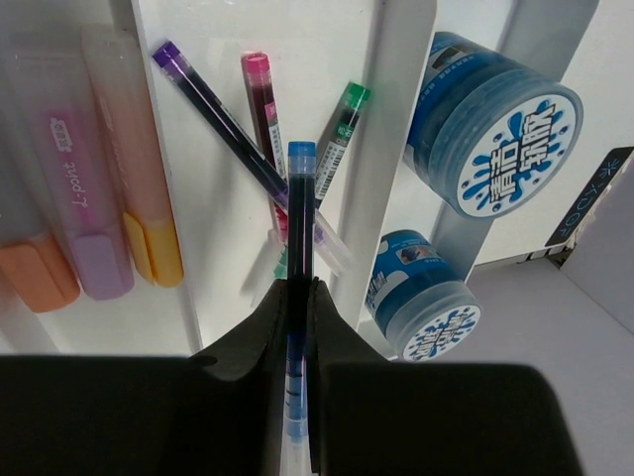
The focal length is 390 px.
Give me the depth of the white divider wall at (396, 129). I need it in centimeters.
around 17.7 cm
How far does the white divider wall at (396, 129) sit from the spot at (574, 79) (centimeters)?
around 15.8 cm
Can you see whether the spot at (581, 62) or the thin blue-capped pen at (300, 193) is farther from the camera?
the spot at (581, 62)
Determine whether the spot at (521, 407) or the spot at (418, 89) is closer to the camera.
the spot at (521, 407)
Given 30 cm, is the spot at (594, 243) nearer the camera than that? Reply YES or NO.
NO
